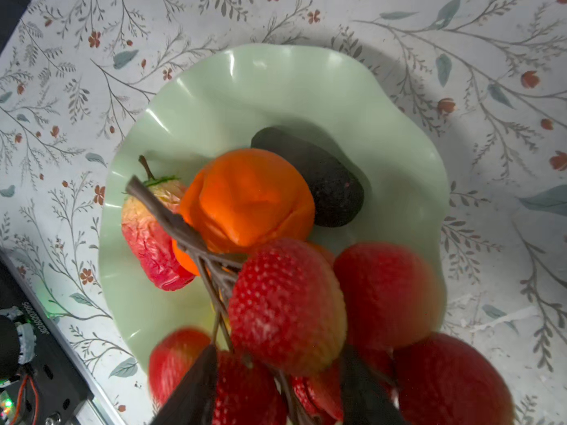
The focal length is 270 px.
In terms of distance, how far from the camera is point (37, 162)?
0.305m

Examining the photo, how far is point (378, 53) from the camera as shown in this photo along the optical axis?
0.215m

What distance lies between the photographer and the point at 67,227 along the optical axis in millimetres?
287

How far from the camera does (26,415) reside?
0.890 feet

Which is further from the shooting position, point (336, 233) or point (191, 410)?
point (336, 233)

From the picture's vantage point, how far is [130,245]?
0.621 ft

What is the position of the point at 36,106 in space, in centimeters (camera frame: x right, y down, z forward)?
(-28.6, -11.5, 31.1)

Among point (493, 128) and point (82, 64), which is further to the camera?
point (82, 64)

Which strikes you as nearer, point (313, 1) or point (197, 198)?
point (197, 198)

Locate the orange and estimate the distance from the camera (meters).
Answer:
[245,194], 0.136 meters

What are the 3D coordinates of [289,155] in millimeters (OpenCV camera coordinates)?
(4, -34, 176)

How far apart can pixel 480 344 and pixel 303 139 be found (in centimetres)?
17.4

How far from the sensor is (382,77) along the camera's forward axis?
21.3 centimetres

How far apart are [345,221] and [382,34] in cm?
14.9

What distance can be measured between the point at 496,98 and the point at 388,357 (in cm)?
18.6

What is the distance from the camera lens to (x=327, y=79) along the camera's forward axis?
0.167 metres

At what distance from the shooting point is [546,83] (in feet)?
0.606

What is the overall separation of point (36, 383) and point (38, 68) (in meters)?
0.323
